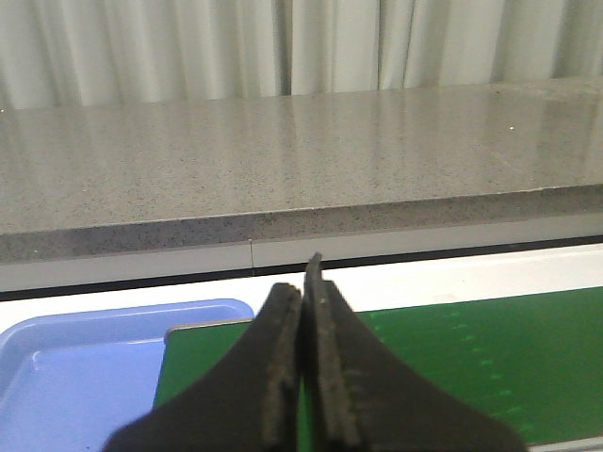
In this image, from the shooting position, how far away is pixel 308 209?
0.571 m

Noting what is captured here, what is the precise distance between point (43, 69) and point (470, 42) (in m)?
1.008

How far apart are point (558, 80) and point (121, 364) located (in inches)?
44.92

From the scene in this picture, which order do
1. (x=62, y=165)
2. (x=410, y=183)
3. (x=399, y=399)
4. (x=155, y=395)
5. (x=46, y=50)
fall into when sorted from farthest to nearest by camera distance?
1. (x=46, y=50)
2. (x=62, y=165)
3. (x=410, y=183)
4. (x=155, y=395)
5. (x=399, y=399)

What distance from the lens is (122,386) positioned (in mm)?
453

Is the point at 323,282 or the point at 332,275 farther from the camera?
the point at 332,275

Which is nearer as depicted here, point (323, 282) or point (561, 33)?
point (323, 282)

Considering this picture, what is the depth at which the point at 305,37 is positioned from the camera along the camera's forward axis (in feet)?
3.542

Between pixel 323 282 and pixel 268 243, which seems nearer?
pixel 323 282

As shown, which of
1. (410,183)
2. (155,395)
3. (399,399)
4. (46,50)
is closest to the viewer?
(399,399)

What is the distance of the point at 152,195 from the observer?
628 millimetres

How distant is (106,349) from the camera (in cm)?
49.9

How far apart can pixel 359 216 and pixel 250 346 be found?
506 millimetres

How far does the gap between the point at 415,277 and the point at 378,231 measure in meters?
0.075

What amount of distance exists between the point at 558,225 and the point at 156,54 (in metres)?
0.885

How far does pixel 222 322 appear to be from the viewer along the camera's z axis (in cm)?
42.8

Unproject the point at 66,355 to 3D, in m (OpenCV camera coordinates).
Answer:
(-0.250, 0.159, 0.493)

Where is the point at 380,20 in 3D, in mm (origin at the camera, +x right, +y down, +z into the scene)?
(181, -430, 1080)

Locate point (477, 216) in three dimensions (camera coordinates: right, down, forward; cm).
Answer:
(22.5, 1.4, 59.7)

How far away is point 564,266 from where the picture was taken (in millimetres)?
596

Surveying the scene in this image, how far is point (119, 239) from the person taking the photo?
1.849 feet

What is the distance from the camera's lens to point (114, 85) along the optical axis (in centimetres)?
110.5

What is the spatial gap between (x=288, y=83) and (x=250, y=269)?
658mm
